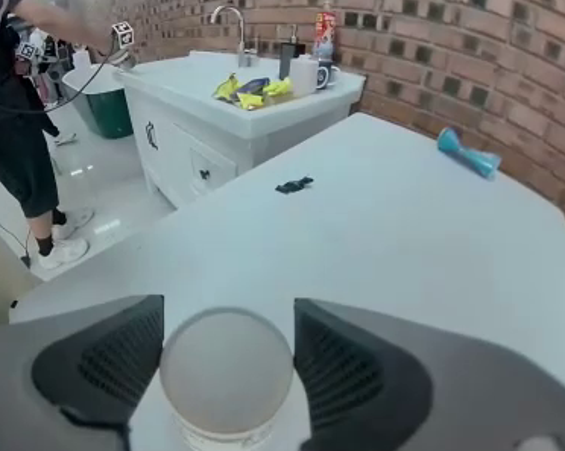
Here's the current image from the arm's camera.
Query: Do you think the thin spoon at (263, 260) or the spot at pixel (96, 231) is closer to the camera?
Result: No thin spoon in view.
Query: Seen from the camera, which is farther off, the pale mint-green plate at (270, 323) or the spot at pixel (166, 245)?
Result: No pale mint-green plate in this image.
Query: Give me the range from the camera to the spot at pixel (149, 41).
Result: 1233 mm.
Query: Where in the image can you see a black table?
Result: No black table visible.
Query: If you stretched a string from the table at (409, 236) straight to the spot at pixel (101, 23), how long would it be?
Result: 3801 mm.
